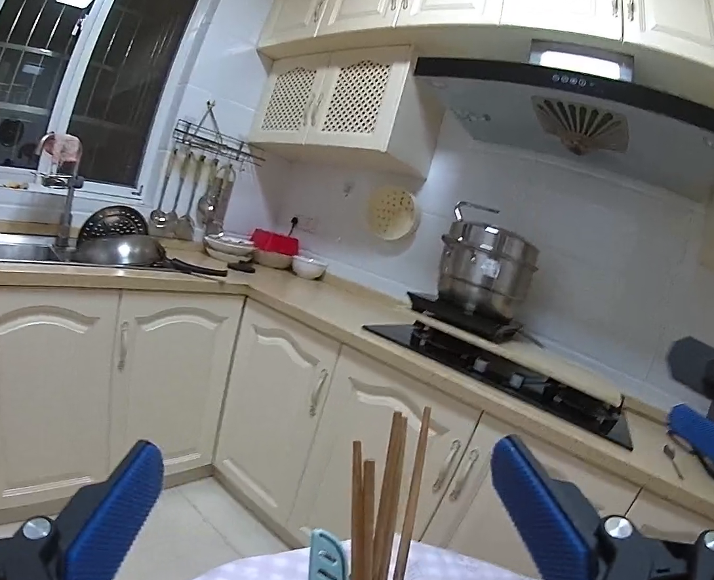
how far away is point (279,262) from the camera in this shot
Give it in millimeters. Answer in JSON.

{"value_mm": 1768}

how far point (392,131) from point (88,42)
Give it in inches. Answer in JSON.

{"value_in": 48.0}

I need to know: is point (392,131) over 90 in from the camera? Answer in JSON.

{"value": false}

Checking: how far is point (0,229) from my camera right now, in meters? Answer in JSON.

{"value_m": 0.963}

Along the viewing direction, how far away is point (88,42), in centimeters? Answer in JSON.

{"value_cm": 107.4}

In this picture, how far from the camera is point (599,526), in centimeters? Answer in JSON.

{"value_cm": 6.4}

